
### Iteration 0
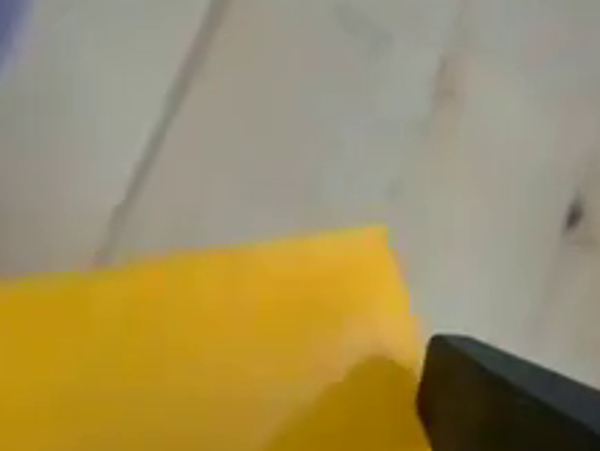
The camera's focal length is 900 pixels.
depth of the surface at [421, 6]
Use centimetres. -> 17.9cm
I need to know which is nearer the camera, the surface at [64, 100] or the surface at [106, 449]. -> the surface at [106, 449]
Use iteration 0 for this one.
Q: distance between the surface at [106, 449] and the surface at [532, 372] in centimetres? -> 4.6cm
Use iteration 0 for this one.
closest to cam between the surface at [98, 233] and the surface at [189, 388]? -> the surface at [189, 388]

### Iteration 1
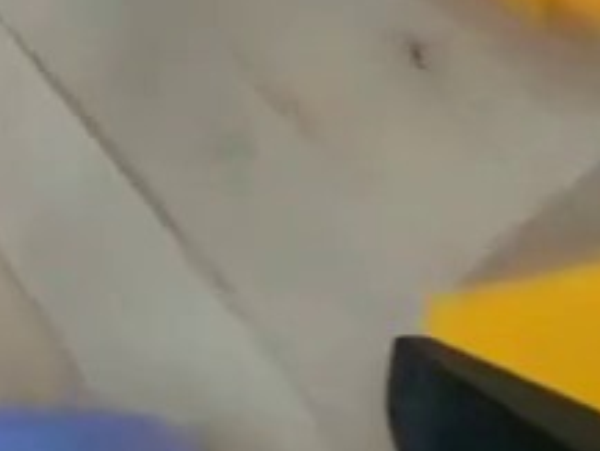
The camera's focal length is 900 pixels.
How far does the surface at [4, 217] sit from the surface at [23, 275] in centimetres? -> 2.0cm
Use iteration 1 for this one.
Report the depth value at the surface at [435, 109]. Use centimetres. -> 23.2cm
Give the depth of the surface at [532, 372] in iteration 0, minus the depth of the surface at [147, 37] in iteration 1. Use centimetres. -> -15.6cm
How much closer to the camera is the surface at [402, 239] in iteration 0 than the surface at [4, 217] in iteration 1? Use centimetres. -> 9.7cm
